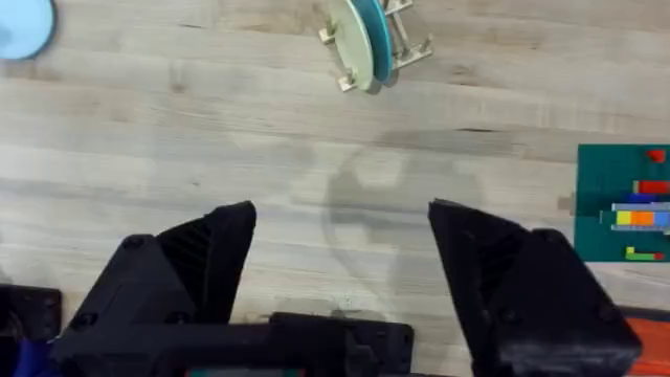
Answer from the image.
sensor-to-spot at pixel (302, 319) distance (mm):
536
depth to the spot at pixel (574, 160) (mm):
517
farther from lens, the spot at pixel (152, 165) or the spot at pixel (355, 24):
spot at pixel (152, 165)
